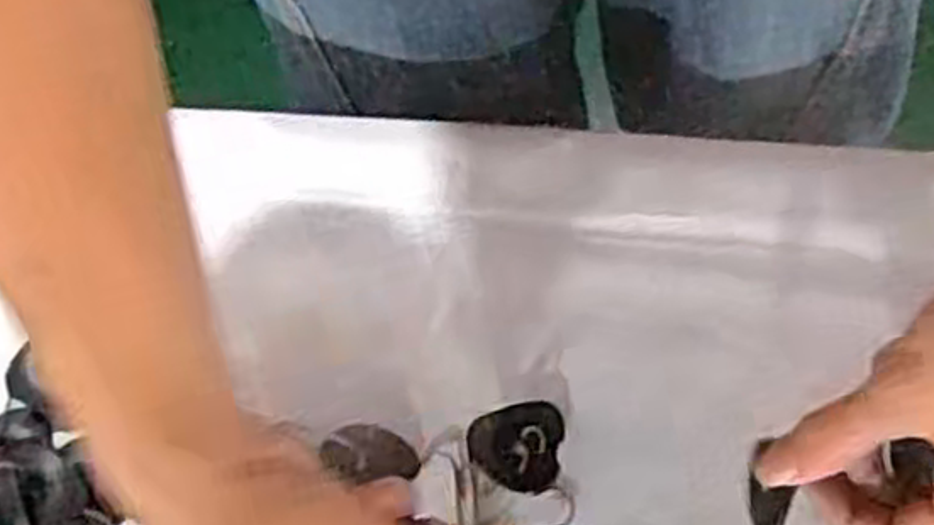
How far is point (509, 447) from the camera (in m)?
0.445
